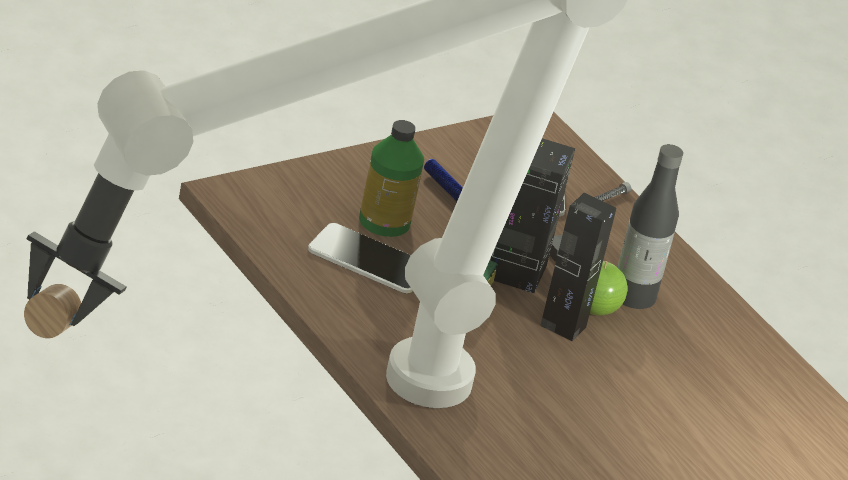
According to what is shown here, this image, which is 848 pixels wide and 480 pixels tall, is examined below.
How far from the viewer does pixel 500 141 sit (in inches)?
158.00

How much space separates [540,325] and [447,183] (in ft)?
0.94

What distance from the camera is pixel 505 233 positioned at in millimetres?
4386

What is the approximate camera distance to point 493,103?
639.5cm

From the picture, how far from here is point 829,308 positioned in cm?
604.9

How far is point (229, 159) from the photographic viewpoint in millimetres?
6098

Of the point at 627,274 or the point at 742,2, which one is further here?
the point at 742,2

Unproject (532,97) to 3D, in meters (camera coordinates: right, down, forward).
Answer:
(0.126, -0.166, 3.977)

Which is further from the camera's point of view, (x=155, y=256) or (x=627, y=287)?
(x=155, y=256)

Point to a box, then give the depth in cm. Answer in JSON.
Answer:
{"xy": [533, 218], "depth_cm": 436.1}

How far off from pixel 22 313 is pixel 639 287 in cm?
154.3

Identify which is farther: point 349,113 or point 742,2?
point 742,2

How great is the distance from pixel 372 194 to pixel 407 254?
0.09 metres

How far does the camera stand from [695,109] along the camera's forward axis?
255.91 inches

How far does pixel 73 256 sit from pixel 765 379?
98.8cm

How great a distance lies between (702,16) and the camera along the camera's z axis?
678.1 centimetres

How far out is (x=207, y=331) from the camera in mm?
5685

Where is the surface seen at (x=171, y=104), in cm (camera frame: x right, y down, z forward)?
(-28.1, -15.1, 379.5)
